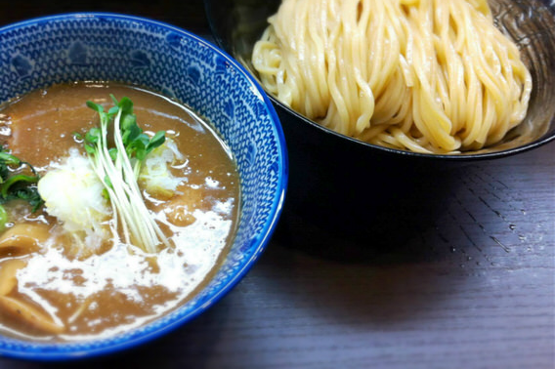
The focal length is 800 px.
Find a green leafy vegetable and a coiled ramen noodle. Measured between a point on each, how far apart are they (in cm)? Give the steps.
Green leafy vegetable: pixel (124, 171), depth ≈ 31.3 cm
Coiled ramen noodle: pixel (395, 53), depth ≈ 37.3 cm
Offset in the image plane ≈ 12.9 cm
Depth offset = 37.3 − 31.3 = 6.0 cm
Distance = √(offset in the image plane² + depth offset²) = √(12.9² + 6.0²) = 14.2 cm
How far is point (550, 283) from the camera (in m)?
0.332
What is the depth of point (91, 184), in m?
0.308
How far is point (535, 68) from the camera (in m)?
0.392
